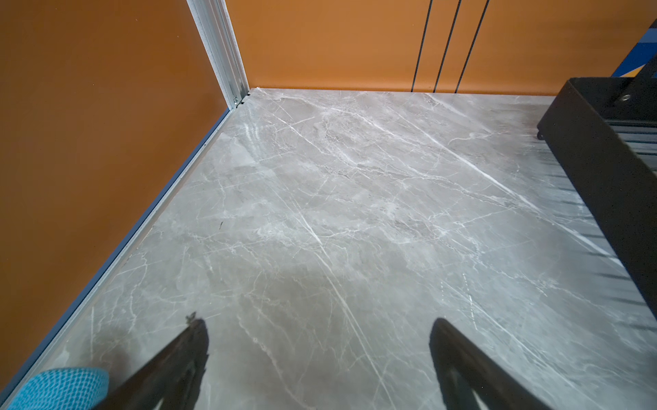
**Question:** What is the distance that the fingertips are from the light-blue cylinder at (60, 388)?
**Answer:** 16 cm.

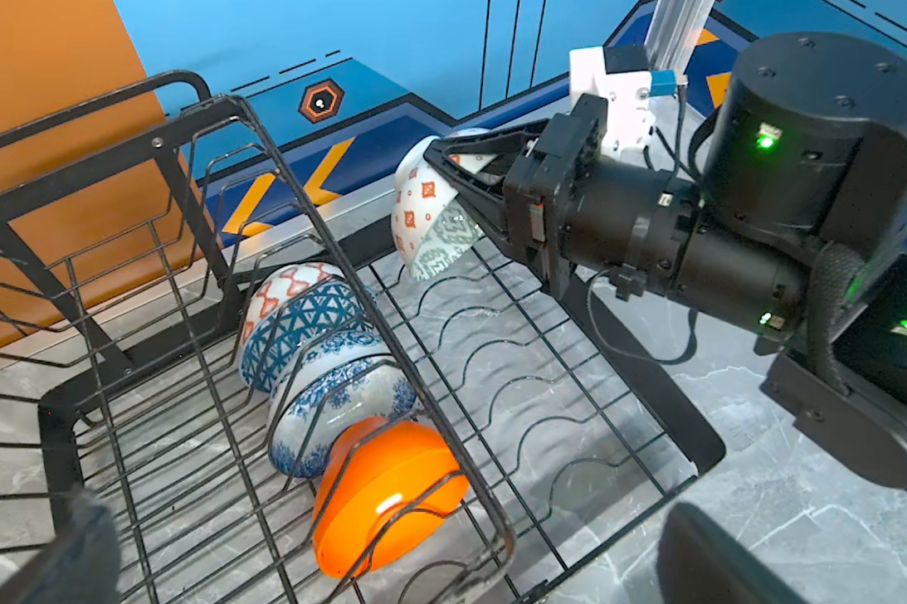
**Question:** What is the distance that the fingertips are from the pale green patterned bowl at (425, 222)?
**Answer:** 26 cm.

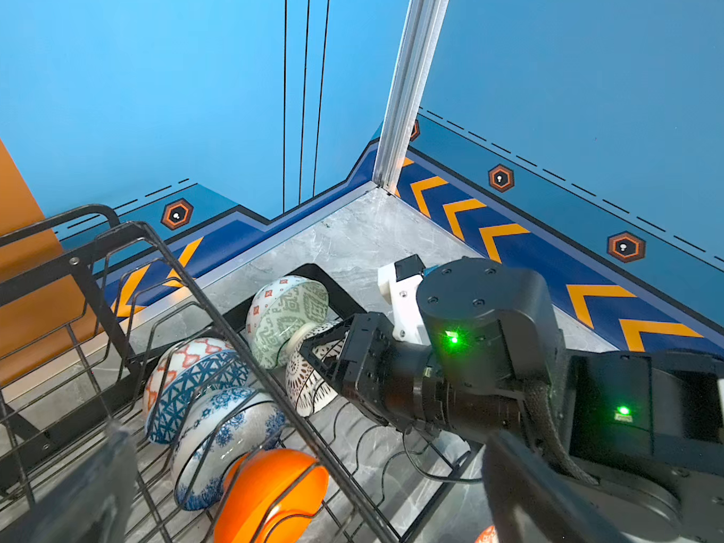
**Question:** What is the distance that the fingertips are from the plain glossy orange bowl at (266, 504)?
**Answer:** 23 cm.

